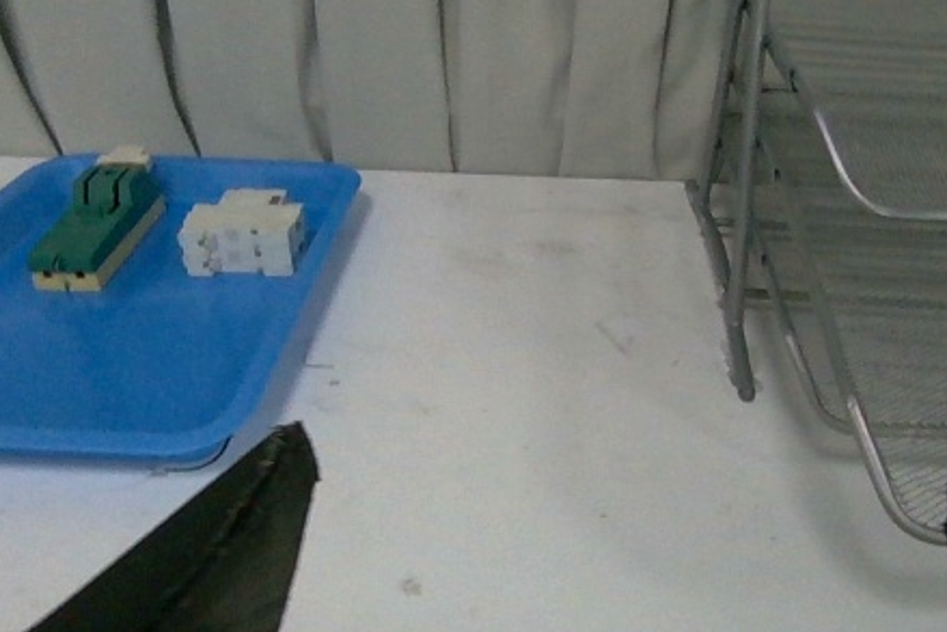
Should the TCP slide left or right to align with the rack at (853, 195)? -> Right
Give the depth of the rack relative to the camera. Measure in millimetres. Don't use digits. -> Three hundred seventy-nine millimetres
